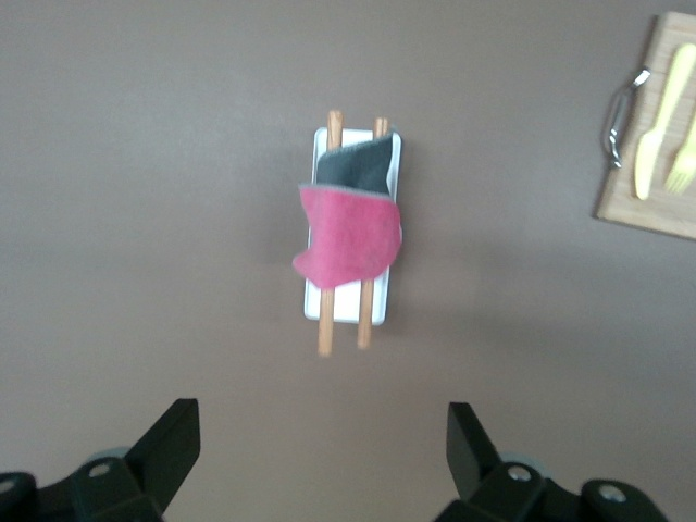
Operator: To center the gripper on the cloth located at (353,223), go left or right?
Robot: right
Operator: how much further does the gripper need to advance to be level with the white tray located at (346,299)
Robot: 36 centimeters
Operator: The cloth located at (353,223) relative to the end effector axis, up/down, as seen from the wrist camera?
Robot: up by 8 centimeters
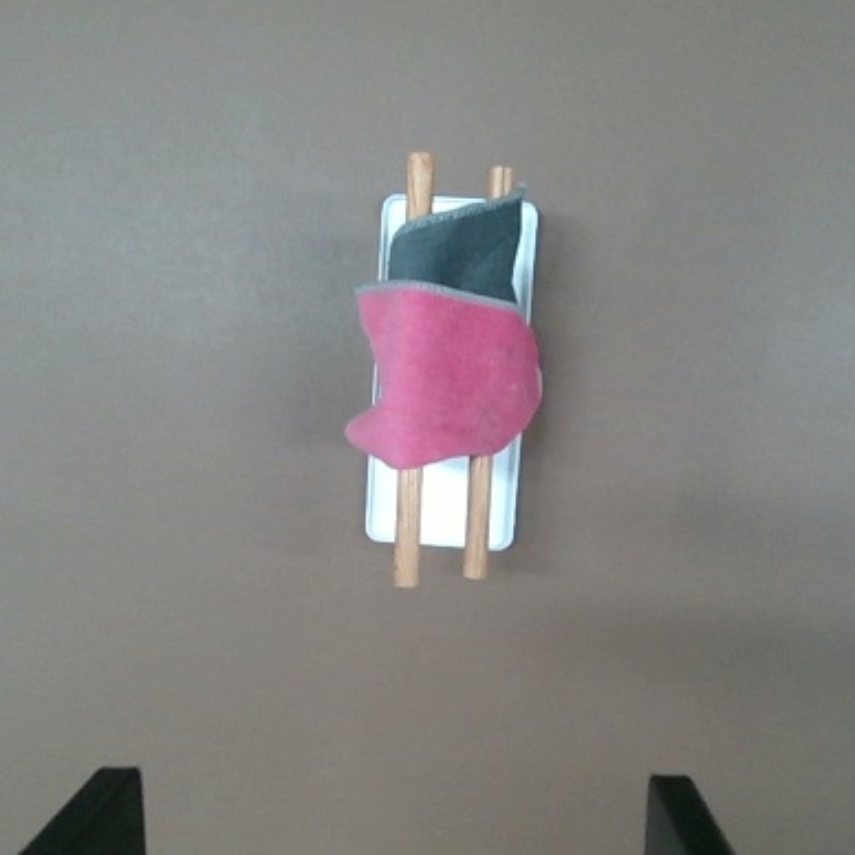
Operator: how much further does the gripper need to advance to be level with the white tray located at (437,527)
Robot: 43 centimeters
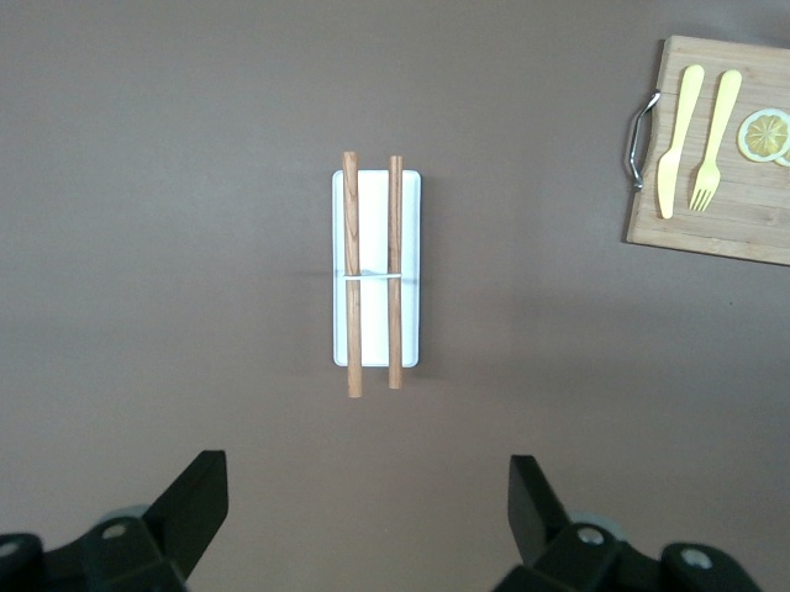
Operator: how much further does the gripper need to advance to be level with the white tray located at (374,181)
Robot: 41 centimeters
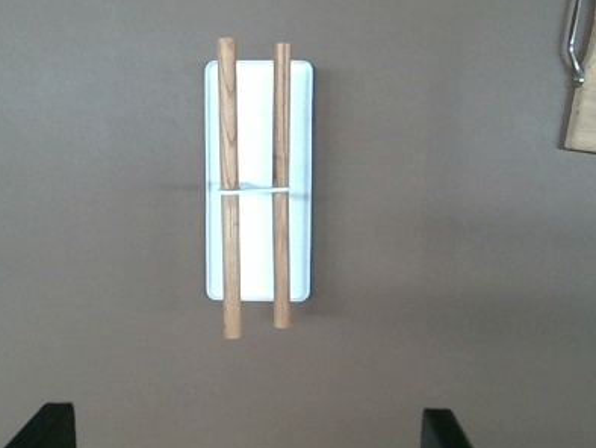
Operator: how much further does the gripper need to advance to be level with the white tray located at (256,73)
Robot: 41 centimeters
